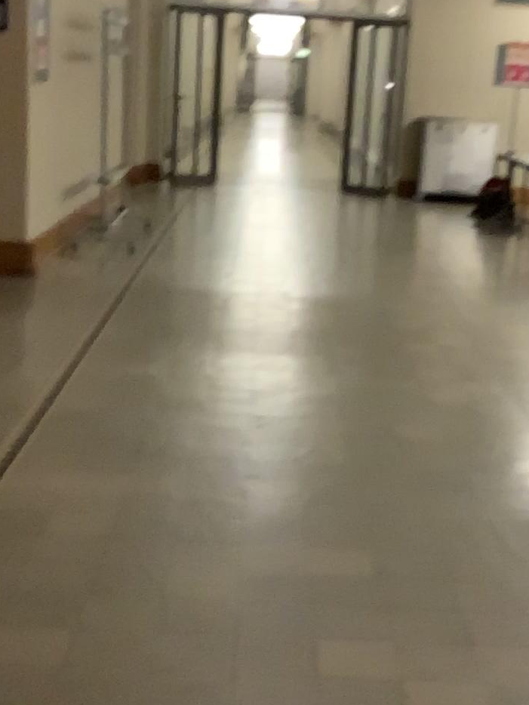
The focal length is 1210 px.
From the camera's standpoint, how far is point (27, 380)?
5038 millimetres

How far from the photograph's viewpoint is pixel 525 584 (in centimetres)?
340

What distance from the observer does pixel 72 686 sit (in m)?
2.72

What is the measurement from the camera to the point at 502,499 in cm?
407

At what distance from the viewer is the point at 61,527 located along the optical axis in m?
3.61

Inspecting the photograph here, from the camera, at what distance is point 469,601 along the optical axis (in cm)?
327

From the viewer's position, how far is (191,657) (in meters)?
2.88

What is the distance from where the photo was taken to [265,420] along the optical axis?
4754 mm

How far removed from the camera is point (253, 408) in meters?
4.88

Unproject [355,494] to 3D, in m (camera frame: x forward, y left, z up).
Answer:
(4.04, -0.31, -0.47)
